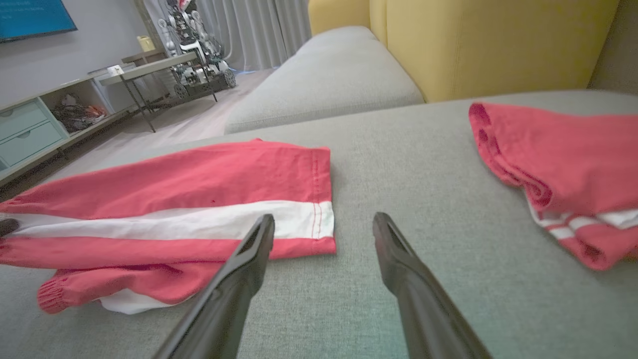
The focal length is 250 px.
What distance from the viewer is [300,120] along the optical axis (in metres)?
0.657

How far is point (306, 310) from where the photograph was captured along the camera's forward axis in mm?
170

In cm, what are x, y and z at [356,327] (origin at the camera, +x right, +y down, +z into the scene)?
(2.4, 9.4, 15.7)

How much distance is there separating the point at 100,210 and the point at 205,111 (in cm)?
224.8

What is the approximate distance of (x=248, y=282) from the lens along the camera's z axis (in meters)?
0.081

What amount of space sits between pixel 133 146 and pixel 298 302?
84.75 inches

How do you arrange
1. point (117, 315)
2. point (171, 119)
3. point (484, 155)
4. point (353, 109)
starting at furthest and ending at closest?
1. point (171, 119)
2. point (353, 109)
3. point (484, 155)
4. point (117, 315)

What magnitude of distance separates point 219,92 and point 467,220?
3.073 m

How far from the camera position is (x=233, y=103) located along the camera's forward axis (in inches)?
89.14

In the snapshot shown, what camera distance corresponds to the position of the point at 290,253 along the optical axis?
0.196m

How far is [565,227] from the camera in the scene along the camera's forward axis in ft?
0.543

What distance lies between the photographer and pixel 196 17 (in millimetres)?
2533

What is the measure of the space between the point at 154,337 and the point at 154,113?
116.08 inches

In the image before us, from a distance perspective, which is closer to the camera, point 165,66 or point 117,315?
point 117,315

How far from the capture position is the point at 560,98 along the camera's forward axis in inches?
14.38

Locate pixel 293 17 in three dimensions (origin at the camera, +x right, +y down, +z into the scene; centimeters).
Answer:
(-34.1, -210.8, 321.2)

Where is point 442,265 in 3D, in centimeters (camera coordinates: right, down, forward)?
(8.7, 6.0, 17.4)

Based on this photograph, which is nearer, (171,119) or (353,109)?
(353,109)

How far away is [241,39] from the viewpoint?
3.428m

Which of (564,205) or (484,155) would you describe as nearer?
(564,205)

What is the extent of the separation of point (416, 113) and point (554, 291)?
0.282 m

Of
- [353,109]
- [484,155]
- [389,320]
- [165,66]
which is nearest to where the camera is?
[389,320]

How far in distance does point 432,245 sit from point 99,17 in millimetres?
3608
